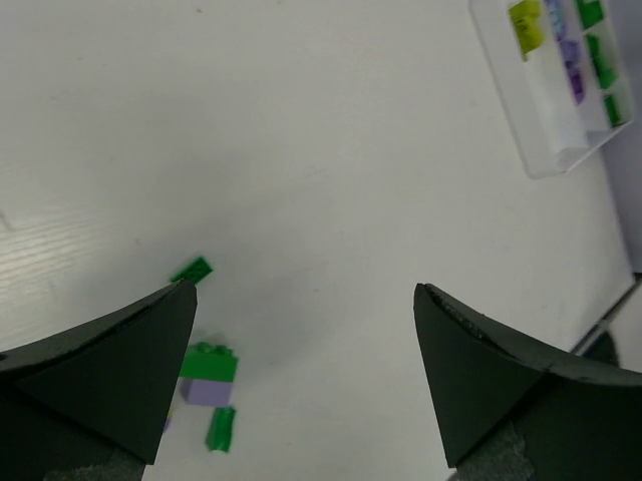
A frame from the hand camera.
Question: Which side should I shove the purple brick at pixel (x=199, y=391) from, left or right, so it slides out of the frame across the closer side edge?
Answer: Right.

Question: Right or left: which direction should I push the purple brick at pixel (x=199, y=391) to widen its gap from the photo's centre line?
Answer: Left.

